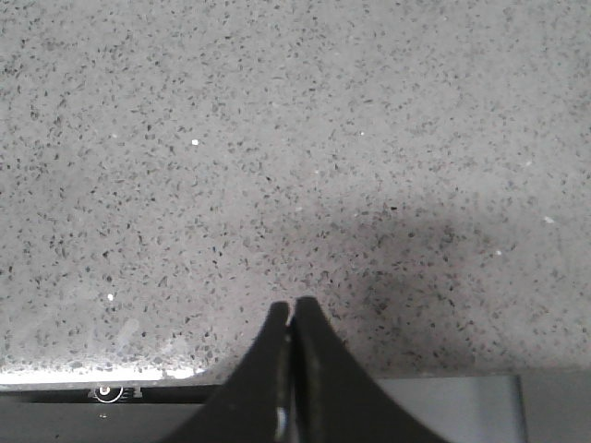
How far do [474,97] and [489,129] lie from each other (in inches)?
0.73

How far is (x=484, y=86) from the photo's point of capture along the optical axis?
0.232 metres

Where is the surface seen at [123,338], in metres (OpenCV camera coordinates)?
(-0.072, 0.054, 0.195)

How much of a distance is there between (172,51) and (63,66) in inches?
2.07

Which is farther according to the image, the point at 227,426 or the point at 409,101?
the point at 409,101

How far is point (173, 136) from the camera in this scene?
0.217 metres

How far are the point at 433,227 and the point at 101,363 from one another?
15.8 centimetres

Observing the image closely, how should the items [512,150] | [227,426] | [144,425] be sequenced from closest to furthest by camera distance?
[227,426] → [144,425] → [512,150]

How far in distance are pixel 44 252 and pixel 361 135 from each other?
155mm

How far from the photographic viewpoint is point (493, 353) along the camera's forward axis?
20.1 centimetres

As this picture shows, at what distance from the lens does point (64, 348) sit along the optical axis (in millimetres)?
193

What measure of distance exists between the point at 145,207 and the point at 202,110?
0.178 ft

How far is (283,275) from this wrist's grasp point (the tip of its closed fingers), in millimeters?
89

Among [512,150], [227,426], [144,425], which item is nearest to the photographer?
[227,426]

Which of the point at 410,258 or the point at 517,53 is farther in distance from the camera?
the point at 517,53

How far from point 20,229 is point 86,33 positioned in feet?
0.331

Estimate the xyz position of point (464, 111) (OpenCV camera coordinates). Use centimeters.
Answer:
(8.6, -5.0, 22.8)

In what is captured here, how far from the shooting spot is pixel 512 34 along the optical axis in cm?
24.0

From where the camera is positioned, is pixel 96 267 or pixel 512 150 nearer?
pixel 96 267

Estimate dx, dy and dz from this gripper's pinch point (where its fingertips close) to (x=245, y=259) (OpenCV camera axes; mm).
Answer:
(-24, -10, 89)

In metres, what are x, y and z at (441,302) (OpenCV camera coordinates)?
(0.067, 0.041, 0.205)

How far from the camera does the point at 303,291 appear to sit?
204 mm

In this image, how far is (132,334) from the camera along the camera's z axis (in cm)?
19.6

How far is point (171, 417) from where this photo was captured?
0.193 metres

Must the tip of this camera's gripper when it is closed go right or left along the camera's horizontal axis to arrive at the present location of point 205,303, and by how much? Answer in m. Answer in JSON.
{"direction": "left", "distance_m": 0.041}

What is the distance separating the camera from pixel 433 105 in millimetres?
228

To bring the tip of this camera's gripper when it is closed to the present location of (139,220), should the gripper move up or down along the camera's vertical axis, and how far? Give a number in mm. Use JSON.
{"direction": "up", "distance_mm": 28}
